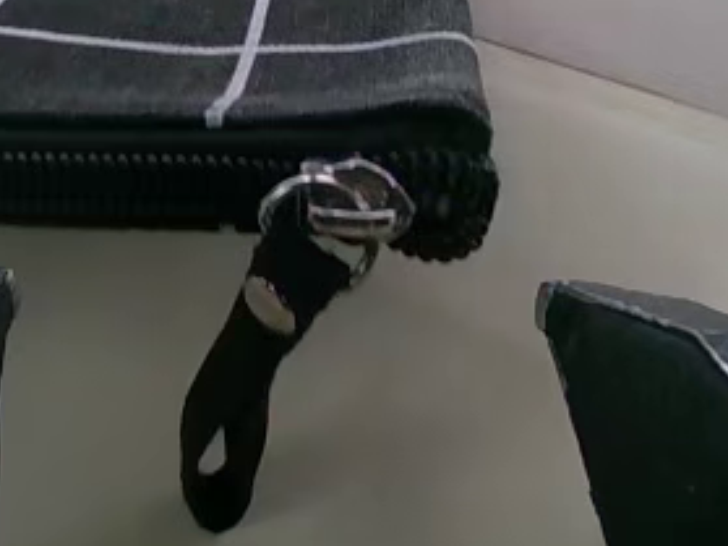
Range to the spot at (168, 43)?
136 millimeters
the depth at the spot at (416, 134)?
109 millimeters
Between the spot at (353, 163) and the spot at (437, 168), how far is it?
9 millimeters
